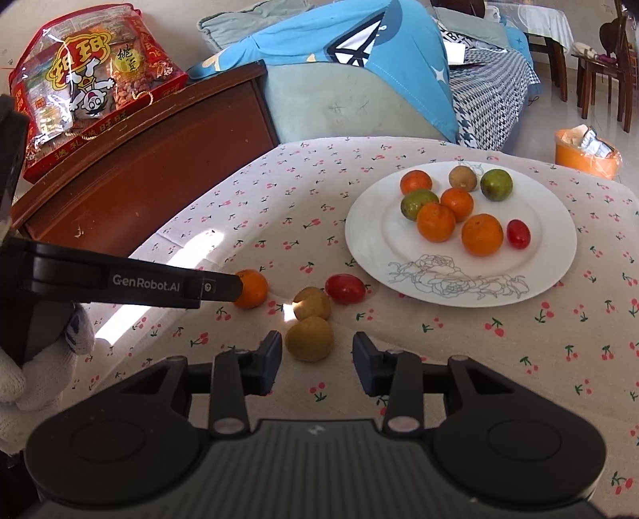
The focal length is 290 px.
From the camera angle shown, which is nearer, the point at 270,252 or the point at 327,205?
the point at 270,252

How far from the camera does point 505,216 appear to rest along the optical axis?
8.75 inches

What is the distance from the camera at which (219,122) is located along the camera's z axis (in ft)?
1.411

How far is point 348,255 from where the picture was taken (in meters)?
0.250

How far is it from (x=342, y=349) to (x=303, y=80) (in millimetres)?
422

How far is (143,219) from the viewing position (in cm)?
38.2

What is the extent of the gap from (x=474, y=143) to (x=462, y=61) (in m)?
0.654

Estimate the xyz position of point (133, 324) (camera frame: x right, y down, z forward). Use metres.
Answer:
(-0.184, 0.056, 0.257)

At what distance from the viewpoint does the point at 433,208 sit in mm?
214

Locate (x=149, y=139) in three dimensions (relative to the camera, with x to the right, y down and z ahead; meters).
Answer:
(-0.238, -0.185, 0.349)

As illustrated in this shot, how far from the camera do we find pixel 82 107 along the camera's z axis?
1.226ft

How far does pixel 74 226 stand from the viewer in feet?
0.998

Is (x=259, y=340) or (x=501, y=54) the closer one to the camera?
(x=259, y=340)

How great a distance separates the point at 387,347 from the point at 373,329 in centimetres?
1.8

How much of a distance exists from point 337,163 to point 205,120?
223mm

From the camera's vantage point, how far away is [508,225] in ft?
0.638

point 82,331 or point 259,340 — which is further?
point 259,340

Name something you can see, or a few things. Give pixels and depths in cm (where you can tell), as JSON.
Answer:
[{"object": "white plate", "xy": [459, 287], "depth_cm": 17.7}, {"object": "red snack bag", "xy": [87, 83]}, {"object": "dark wooden cabinet", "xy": [159, 160], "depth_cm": 37.3}, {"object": "red tomato", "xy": [345, 287], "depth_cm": 20.4}]
